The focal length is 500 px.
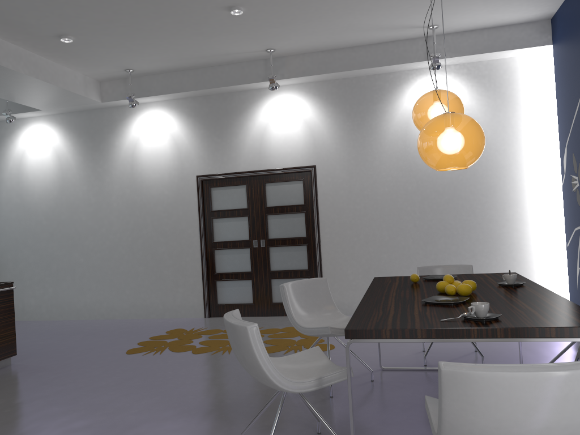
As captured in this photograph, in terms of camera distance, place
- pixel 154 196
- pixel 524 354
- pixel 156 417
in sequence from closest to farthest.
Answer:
pixel 156 417, pixel 524 354, pixel 154 196

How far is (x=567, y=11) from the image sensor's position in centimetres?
534

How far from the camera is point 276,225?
23.1ft

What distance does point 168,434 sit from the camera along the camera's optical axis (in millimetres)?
3164

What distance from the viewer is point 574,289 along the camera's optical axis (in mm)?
5695

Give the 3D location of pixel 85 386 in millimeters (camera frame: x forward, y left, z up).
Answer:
(4298, 1747, -1442)

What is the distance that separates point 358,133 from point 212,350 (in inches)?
134

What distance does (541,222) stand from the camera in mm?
6222

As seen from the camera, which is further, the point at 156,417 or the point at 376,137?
the point at 376,137

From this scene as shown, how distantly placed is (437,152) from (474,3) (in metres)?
3.50

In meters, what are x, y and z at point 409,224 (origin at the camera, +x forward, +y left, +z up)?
(6.58, -1.57, -0.09)

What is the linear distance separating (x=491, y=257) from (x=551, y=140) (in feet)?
5.32

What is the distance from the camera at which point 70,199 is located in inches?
306

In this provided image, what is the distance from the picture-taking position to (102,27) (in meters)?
5.38

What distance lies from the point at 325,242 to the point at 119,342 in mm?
2888

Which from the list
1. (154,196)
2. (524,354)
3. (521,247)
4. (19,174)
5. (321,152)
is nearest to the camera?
(524,354)

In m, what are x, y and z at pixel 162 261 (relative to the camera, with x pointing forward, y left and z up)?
(7.40, 1.88, -0.66)

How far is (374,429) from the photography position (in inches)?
120

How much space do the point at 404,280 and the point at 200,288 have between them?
4.00 metres

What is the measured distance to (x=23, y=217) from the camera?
26.1 ft

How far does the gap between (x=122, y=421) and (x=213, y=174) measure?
169 inches

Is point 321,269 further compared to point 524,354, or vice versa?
point 321,269

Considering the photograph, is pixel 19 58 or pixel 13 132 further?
pixel 13 132
